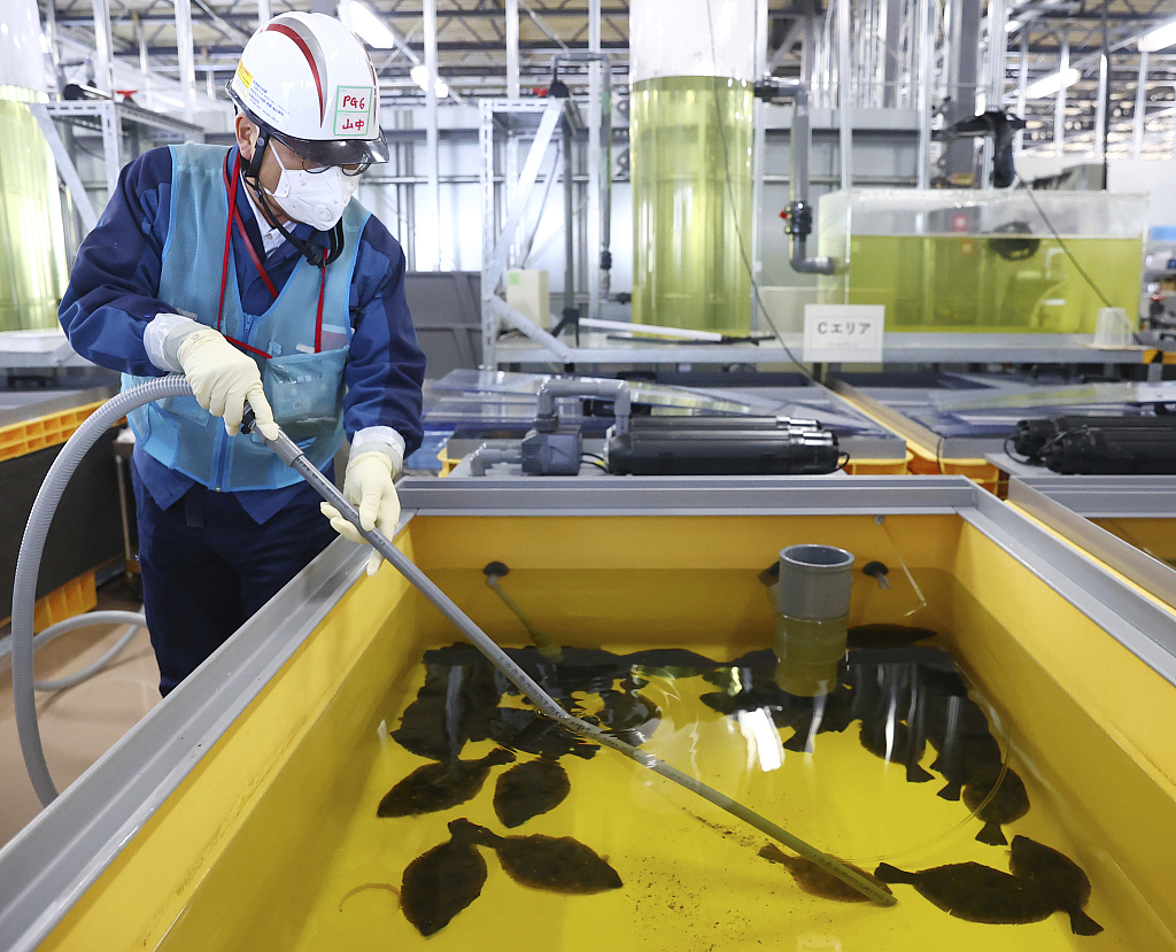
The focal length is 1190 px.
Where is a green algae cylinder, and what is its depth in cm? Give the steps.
Location: (693, 201)
Endpoints: (690, 77), (695, 329)
Size in the image = sqrt((695 - 690)**2 + (329 - 77)**2) = 252 px
Real size ~ 88.6 cm
Depth = focal length * real size / size in the image = 1190 * 88.6 / 252 = 418.4 cm
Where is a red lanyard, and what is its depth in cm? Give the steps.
Location: (256, 261)
Endpoints: (226, 155), (315, 353)
Size in the image = sqrt((315 - 226)**2 + (353 - 155)**2) = 217 px
Real size ~ 38.0 cm
Depth = focal length * real size / size in the image = 1190 * 38.0 / 217 = 208.4 cm
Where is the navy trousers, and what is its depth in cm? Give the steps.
Location: (213, 570)
Endpoints: (147, 629), (316, 504)
Size in the image = sqrt((316 - 147)**2 + (629 - 504)**2) = 210 px
Real size ~ 39.4 cm
Depth = focal length * real size / size in the image = 1190 * 39.4 / 210 = 223.3 cm
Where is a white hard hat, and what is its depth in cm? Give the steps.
Location: (311, 90)
Endpoints: (257, 31), (379, 161)
Size in the image = sqrt((379 - 257)**2 + (161 - 31)**2) = 178 px
Real size ~ 29.4 cm
Depth = focal length * real size / size in the image = 1190 * 29.4 / 178 = 196.6 cm
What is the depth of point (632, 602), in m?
2.254
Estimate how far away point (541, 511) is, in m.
2.252
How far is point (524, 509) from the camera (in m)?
2.257
